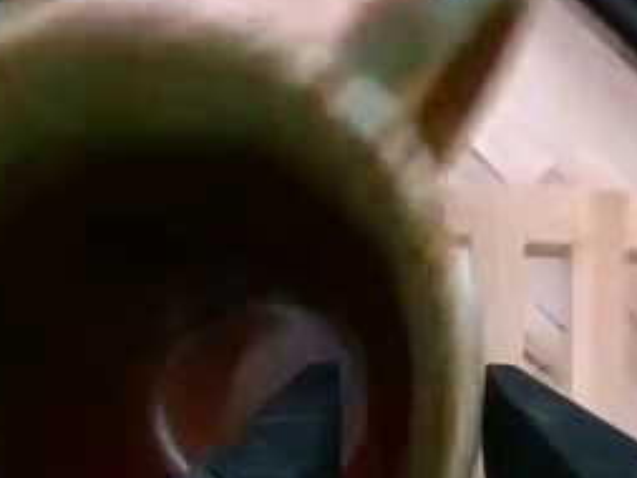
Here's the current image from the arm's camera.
The surface at 76,79 is at a depth of 10.9 cm.
Looking through the camera, the surface at 6,305 is about 14.0 cm away.
The surface at 79,388 sits 16.1 cm from the camera.
The surface at 570,267 sits 21.6 cm from the camera.
The surface at 570,174 and the surface at 79,388 sit about 28.4 cm from each other.
The camera is separated from the surface at 248,446 by 7.9 cm.
The depth of the surface at 595,116 is 39.3 cm.
